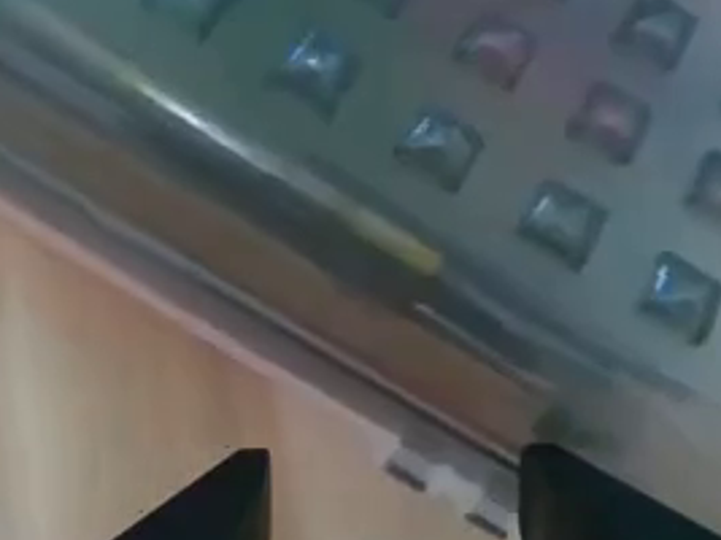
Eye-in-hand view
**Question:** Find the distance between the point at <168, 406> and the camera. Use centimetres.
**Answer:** 15.0 cm

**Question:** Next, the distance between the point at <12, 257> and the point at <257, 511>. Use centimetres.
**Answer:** 8.6 cm

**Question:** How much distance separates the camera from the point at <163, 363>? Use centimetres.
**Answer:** 15.2 cm

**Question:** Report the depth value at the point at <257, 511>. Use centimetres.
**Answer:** 8.9 cm

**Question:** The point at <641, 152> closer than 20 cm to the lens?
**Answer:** yep

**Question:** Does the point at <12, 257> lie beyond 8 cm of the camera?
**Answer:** yep

